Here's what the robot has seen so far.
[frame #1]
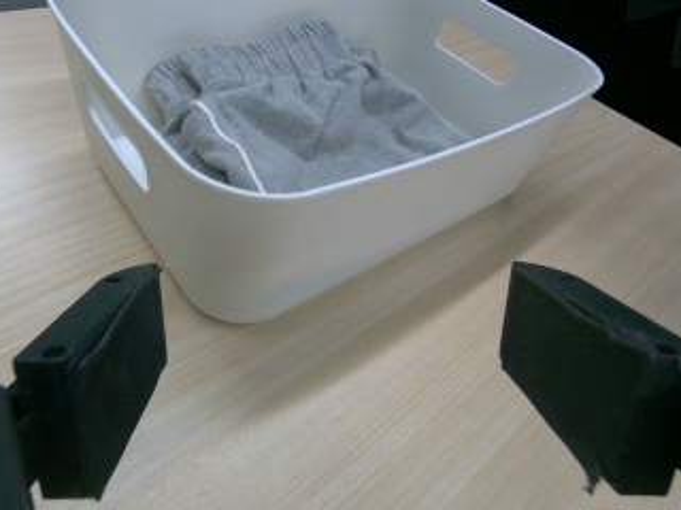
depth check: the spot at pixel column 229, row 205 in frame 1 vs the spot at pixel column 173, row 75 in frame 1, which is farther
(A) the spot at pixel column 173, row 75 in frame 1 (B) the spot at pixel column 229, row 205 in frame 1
(A) the spot at pixel column 173, row 75 in frame 1
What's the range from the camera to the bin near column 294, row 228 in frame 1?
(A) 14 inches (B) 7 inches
(B) 7 inches
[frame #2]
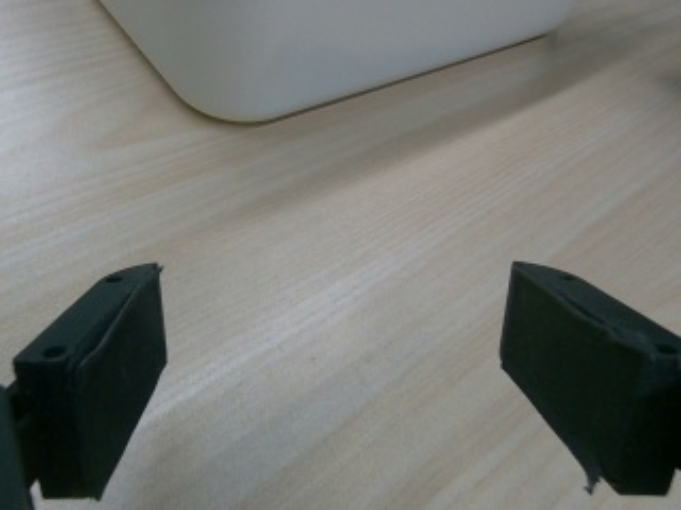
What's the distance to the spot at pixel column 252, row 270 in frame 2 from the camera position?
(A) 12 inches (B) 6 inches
(B) 6 inches
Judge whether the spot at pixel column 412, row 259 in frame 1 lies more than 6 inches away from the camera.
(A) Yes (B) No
(A) Yes
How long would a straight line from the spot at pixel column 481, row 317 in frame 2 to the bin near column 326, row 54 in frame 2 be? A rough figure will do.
4 inches
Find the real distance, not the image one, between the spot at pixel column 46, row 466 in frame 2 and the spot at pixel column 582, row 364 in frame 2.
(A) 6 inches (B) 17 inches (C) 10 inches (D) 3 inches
(D) 3 inches
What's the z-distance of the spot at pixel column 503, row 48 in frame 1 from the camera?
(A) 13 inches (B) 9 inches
(A) 13 inches
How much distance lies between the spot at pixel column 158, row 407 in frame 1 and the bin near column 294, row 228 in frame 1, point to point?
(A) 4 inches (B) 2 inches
(A) 4 inches
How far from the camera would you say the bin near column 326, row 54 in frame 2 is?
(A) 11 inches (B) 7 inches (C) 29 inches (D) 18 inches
(B) 7 inches
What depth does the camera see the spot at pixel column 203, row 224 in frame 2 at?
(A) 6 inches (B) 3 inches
(A) 6 inches
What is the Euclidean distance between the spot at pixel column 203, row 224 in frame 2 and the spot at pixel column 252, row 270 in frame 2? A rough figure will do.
1 inch
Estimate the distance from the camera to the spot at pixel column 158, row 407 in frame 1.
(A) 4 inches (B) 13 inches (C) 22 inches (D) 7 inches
(D) 7 inches
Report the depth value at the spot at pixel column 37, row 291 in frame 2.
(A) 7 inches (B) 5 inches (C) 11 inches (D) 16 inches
(B) 5 inches
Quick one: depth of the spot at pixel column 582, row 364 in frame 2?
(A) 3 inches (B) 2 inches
(A) 3 inches
